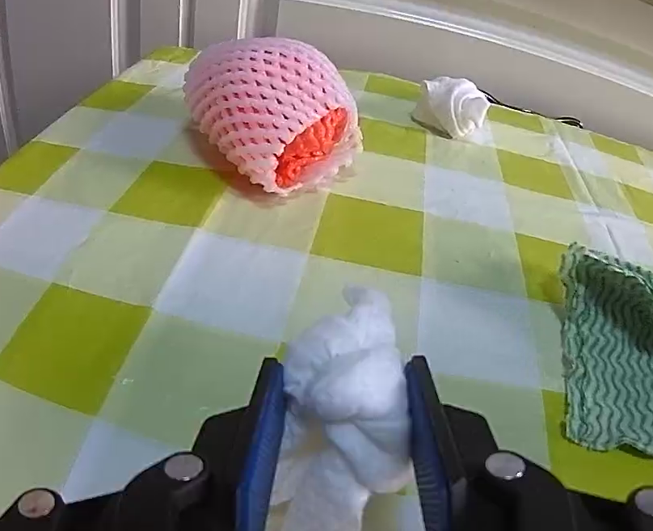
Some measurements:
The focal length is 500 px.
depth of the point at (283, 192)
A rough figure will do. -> Somewhere near 0.27m.
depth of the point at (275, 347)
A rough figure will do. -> Somewhere near 0.20m.
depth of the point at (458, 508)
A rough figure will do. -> Somewhere near 0.07m.
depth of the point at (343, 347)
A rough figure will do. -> Somewhere near 0.12m.
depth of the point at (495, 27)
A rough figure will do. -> Somewhere near 0.42m.
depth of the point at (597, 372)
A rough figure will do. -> Somewhere near 0.20m.
